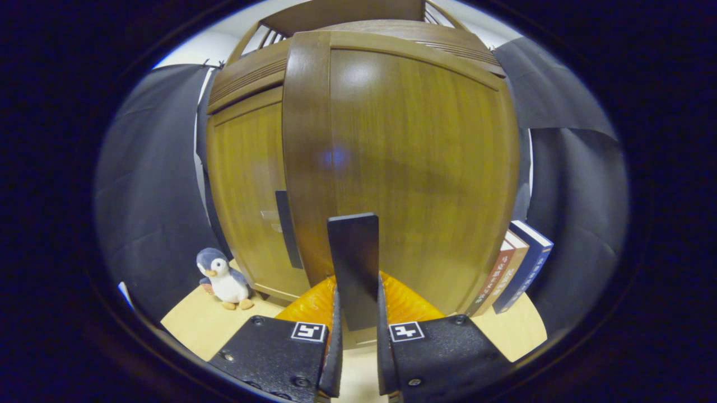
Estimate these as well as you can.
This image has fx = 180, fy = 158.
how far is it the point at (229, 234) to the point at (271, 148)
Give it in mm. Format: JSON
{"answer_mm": 257}
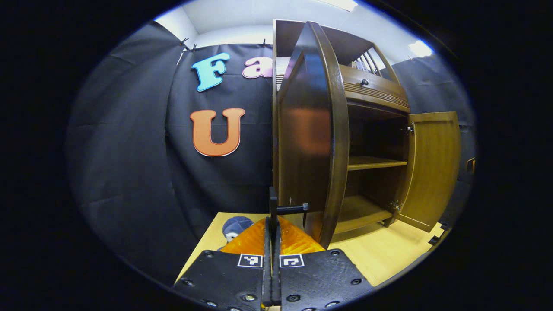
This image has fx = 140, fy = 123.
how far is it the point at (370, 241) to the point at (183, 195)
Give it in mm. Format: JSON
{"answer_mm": 972}
